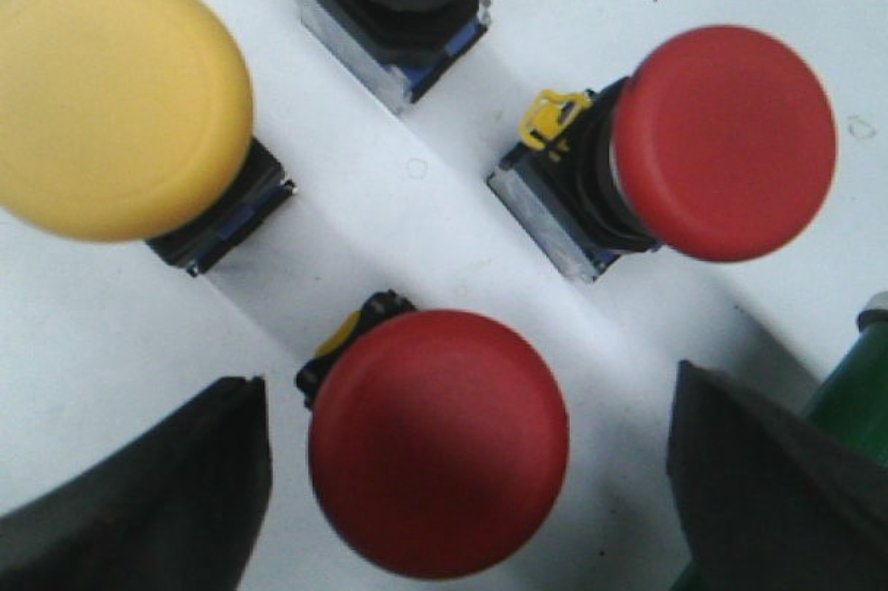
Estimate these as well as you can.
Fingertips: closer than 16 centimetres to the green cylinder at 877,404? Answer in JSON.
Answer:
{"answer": true}
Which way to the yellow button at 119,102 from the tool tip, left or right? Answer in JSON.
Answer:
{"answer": "left"}
